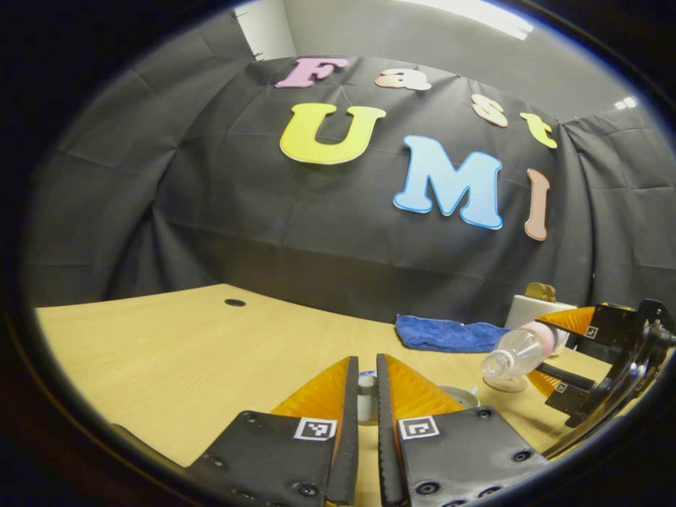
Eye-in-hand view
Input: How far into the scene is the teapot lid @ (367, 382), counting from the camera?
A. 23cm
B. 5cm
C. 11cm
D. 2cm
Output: C.
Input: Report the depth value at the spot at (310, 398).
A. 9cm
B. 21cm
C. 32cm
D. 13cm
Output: A.
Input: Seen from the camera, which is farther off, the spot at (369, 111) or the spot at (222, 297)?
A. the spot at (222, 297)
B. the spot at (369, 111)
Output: B.
